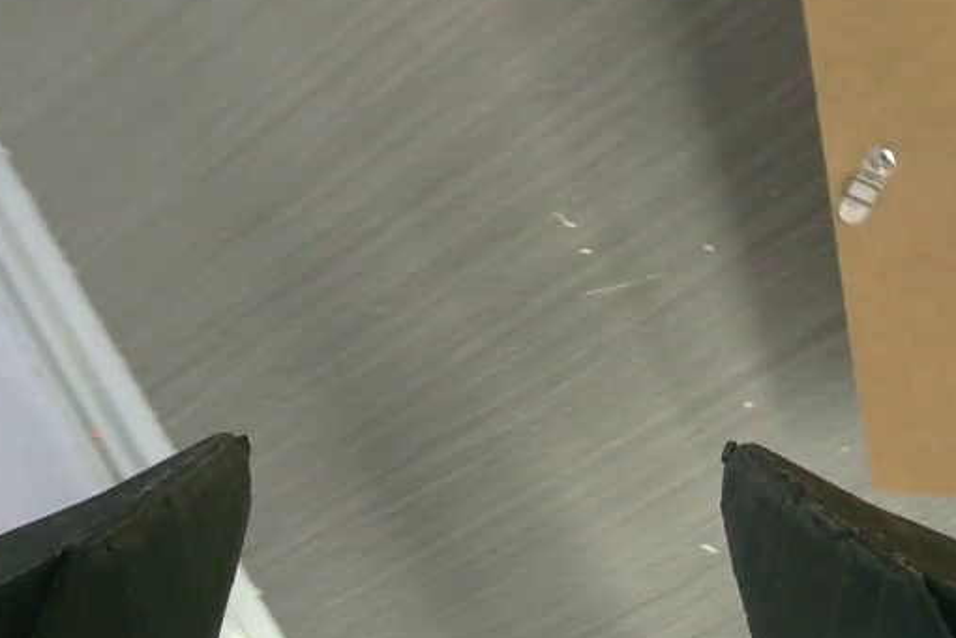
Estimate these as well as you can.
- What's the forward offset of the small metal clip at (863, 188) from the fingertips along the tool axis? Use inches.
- 3.6 in
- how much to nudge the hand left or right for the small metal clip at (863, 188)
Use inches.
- right by 4.0 in
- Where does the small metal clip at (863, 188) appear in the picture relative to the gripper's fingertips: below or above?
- above
